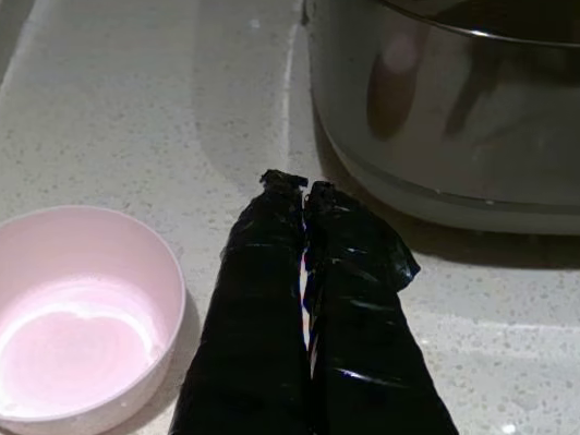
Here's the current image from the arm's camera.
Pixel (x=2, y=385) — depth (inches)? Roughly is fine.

13 inches

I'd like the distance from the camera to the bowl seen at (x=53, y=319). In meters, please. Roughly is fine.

0.35 meters

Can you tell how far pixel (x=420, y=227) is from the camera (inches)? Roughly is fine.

16 inches

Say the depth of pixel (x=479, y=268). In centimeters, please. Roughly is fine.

39 centimeters

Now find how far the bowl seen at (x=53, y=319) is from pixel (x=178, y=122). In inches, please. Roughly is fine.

6 inches

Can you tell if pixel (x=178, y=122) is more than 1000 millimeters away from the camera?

nope

